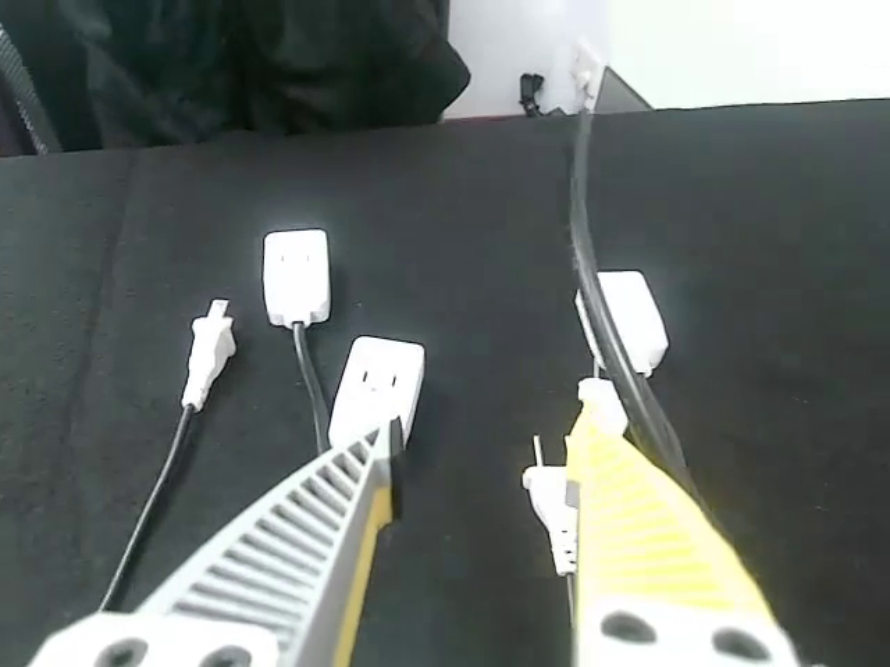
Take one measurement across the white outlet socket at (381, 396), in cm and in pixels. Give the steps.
Actual size ≈ 3.2 cm
Endpoints: (338, 388), (415, 403)
Apparent size = sqrt((415 - 338)^2 + (403 - 388)^2) = 78 px
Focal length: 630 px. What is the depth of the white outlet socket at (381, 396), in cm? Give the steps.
Depth = focal length * actual size / apparent size = 630 * 3.2 / 78 = 25.8 cm
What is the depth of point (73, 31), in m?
0.415
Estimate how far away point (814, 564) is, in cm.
23.0
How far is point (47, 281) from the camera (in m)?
0.316
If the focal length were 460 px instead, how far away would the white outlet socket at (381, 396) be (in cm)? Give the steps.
Depth = focal length * actual size / apparent size = 460 * 3.2 / 78 = 18.9 cm
